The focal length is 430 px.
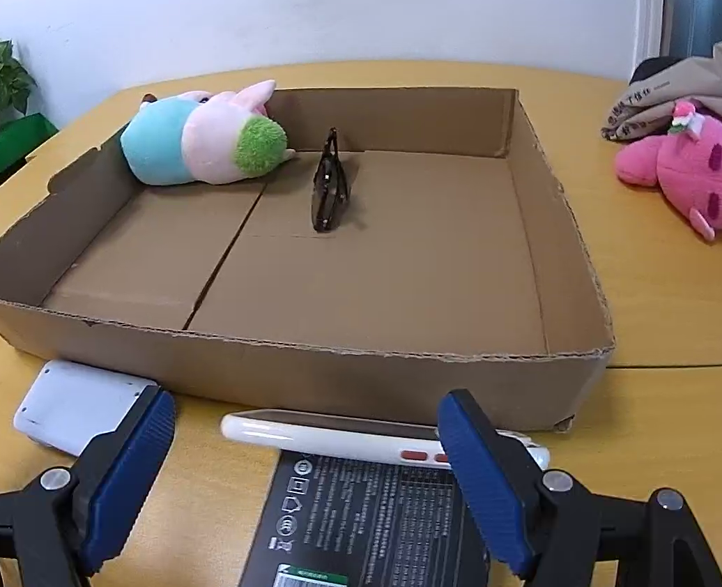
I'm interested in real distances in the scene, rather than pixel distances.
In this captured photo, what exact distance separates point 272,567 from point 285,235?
27.9 centimetres

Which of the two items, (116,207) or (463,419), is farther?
(116,207)

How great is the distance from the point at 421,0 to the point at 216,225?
27.87 inches

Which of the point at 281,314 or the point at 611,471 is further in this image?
the point at 281,314

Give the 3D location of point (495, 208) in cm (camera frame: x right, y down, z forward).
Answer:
(12.8, -7.8, 38.5)

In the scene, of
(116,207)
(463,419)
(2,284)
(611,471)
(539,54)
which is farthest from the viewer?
(539,54)

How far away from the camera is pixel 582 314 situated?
0.697 ft

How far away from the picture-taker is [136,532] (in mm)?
187

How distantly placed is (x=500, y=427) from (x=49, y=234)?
15.96 inches

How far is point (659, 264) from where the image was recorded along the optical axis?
326 mm

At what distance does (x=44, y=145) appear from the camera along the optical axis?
684mm

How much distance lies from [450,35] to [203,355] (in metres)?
0.871

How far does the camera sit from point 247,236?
370 millimetres

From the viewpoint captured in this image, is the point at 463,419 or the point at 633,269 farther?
the point at 633,269

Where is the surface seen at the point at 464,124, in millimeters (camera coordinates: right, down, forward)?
(117, -182, 435)

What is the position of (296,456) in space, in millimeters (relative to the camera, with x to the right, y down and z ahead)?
(-27, 74, 182)

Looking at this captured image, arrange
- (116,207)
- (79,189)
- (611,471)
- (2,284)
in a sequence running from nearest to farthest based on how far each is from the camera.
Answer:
(611,471) < (2,284) < (79,189) < (116,207)

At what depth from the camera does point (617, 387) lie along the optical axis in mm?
244

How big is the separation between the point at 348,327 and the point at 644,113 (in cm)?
50.4

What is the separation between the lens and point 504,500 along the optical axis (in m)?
0.076

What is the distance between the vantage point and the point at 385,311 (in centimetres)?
29.8

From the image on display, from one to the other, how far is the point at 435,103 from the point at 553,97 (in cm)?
37.3

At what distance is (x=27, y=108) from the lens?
3.156 ft
